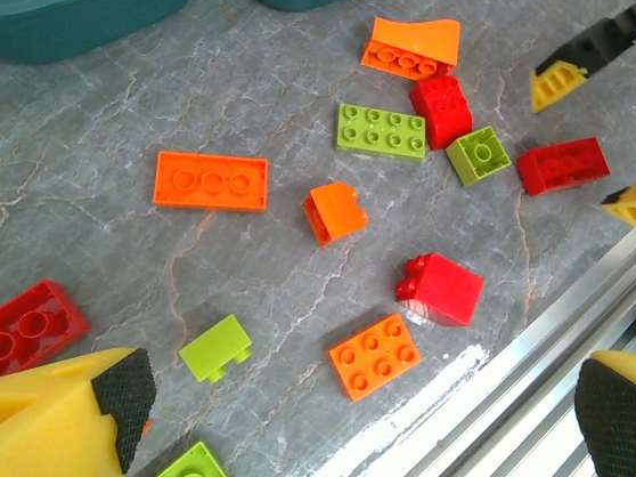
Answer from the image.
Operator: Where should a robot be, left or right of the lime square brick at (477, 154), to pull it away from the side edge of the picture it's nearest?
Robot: left
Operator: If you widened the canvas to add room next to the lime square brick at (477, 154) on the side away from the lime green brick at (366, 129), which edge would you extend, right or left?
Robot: right
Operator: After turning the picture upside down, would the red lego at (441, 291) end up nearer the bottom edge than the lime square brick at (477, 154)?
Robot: no
